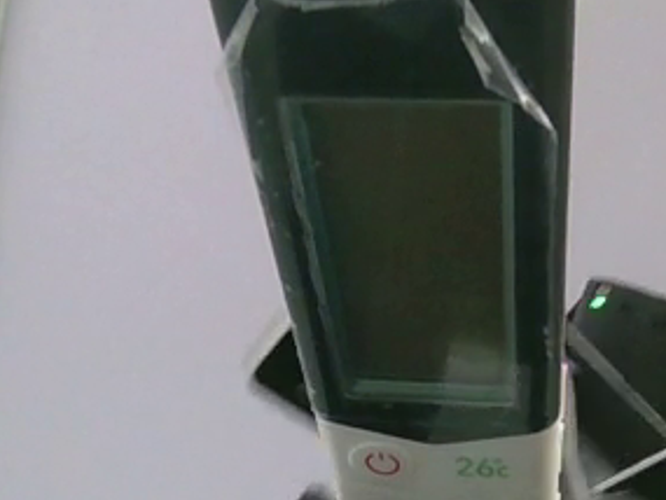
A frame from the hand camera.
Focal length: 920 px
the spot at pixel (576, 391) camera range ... 27.2 cm
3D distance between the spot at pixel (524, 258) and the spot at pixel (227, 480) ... 80.9 cm
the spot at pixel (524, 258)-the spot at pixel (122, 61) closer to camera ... the spot at pixel (524, 258)
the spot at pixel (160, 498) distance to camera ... 87.6 cm
